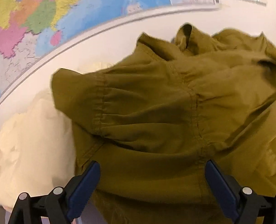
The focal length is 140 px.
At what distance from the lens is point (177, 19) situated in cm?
27.1

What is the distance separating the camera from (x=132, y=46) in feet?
0.972

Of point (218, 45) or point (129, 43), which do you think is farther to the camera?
point (129, 43)

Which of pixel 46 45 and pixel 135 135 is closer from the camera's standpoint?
pixel 135 135

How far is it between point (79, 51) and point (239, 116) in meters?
0.321

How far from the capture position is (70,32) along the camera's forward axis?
0.798 feet

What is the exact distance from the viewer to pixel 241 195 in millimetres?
51

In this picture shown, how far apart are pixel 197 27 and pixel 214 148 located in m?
0.315

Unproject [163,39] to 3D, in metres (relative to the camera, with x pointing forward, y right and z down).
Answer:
(0.298, 0.057, -0.175)

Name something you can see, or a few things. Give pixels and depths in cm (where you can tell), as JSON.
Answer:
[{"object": "cream pillow", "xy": [33, 145], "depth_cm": 13.0}, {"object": "large olive-brown jacket", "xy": [174, 103]}, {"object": "coloured map", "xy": [48, 8]}]

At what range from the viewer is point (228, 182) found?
0.213 ft

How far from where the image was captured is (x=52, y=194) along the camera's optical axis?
0.059 meters

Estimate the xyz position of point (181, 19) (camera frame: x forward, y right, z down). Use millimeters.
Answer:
(271, 98, -226)

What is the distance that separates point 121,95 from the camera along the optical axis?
0.451 ft

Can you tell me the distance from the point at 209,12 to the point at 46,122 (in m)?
0.414

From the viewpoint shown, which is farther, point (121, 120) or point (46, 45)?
point (46, 45)

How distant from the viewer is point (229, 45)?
0.226 m

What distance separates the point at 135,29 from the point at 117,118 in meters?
0.239
